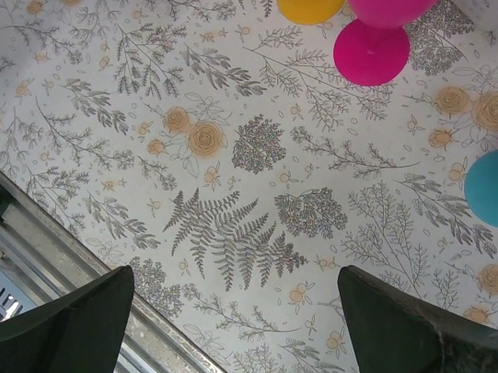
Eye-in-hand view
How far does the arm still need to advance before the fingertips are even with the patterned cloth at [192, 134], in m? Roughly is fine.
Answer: ~0.25 metres
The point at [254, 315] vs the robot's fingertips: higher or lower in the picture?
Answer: lower
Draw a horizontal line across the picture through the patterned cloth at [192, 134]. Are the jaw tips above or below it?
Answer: below
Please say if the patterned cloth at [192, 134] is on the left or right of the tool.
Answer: left
